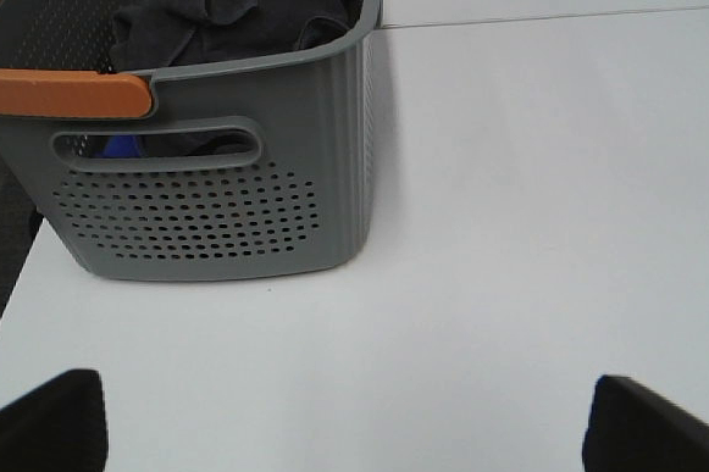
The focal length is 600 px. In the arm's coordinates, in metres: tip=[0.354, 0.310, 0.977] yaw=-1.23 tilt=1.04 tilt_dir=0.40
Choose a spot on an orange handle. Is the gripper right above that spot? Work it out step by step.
Orange handle: at (61, 93)
Going straight down, the gripper lands: below the image
Gap right in the image ≈ -0.156 m
Gap up in the image ≈ 0.213 m
Image right, in the arm's axes = (cos(yaw), sin(yaw)) = (cos(-1.23), sin(-1.23)) = (0.334, -0.942)
Image up, in the arm's axes = (-sin(yaw), cos(yaw)) = (0.942, 0.334)
Move = gap right × image right + gap up × image up = -0.156 × (0.334, -0.942) + 0.213 × (0.942, 0.334) = (0.149, 0.218) m
Target = tip + move = (0.354, 0.310) + (0.149, 0.218) = (0.503, 0.528) m
Length of the move = √(0.149² + 0.218²) = 0.264 m
Lined up (within 0.02 m)? 0.264 ≥ 0.02, so no
